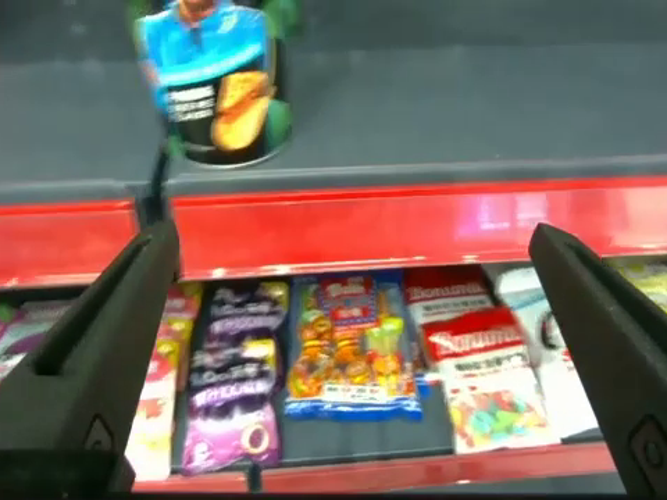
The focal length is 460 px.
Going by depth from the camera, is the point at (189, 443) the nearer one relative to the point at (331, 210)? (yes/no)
No

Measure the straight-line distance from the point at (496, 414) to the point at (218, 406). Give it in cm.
32.5 centimetres

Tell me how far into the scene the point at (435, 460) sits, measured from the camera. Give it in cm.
51.6 centimetres

